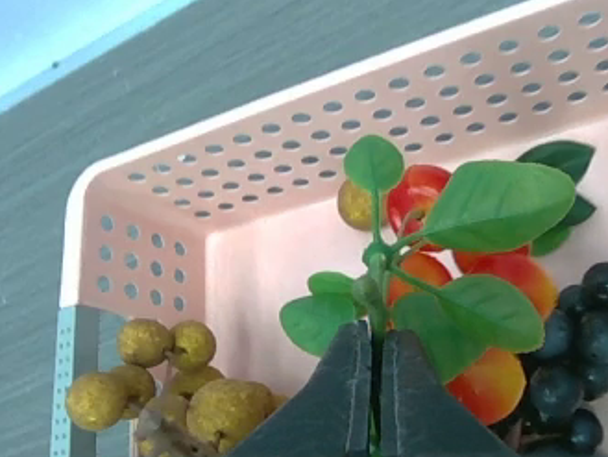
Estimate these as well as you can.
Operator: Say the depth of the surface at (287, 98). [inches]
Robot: Looks like 12 in.
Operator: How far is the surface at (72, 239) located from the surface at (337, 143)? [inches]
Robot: My estimate is 5 in.
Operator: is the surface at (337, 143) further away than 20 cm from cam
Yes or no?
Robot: Yes.
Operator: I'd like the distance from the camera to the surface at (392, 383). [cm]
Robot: The surface at (392, 383) sits about 11 cm away.
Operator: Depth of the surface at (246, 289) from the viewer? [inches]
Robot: Its depth is about 15 in.
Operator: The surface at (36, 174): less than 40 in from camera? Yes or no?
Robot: Yes.
